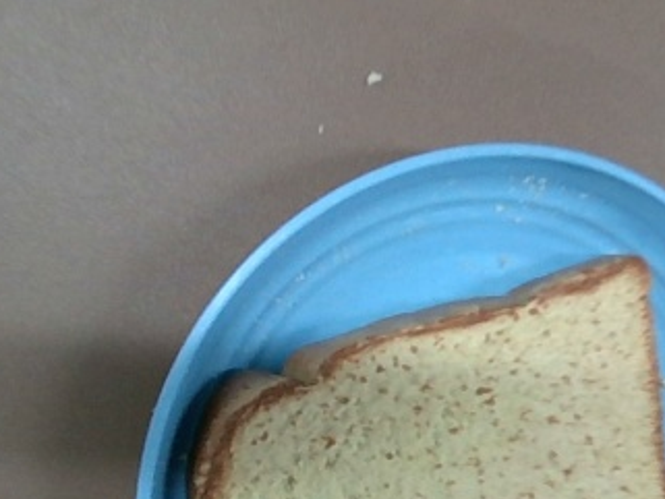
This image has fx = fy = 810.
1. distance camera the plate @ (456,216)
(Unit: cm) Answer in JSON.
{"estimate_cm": 22.7}
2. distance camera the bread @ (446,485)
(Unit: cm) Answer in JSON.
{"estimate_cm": 20.9}
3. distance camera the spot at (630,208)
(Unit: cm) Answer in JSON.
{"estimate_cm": 22.4}
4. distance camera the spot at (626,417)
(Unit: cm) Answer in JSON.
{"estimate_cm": 21.9}
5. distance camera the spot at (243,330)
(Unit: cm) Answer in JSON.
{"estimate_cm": 21.1}
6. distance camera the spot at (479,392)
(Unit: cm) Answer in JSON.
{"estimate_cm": 21.0}
